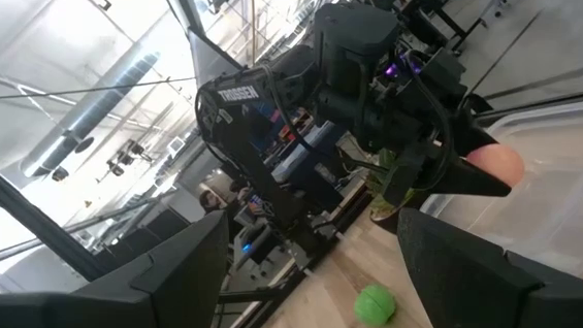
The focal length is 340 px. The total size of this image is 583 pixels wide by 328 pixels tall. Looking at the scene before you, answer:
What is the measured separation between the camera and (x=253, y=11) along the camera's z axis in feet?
15.570

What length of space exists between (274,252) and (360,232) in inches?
20.56

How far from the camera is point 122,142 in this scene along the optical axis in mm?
4571

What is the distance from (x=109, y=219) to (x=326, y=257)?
4489mm

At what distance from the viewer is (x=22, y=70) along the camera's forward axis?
2.967 m

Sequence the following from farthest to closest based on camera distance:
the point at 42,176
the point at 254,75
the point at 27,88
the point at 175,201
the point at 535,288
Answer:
1. the point at 175,201
2. the point at 42,176
3. the point at 27,88
4. the point at 254,75
5. the point at 535,288

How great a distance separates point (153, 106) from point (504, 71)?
4186 mm

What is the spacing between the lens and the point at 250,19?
477.3cm

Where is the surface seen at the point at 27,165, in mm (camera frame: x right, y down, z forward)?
(-2633, 16, 3237)

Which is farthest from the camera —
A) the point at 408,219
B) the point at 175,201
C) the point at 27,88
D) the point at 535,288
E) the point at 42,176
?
the point at 175,201

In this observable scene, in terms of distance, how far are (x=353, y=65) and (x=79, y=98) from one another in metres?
4.182

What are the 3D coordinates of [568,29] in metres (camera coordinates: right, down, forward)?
(2.141, -1.043, 2.630)

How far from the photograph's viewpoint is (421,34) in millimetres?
4831

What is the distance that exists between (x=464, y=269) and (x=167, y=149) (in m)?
5.050

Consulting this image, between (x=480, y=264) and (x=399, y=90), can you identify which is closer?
(x=480, y=264)

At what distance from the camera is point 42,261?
3417 millimetres

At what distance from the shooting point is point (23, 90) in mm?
3098

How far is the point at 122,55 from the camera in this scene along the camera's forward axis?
3843mm

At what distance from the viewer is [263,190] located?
692 mm

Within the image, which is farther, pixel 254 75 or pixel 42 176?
pixel 42 176

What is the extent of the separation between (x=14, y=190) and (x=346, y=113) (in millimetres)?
735

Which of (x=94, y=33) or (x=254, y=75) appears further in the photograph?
(x=94, y=33)

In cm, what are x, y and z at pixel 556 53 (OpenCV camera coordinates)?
(195.1, -81.7, 249.4)
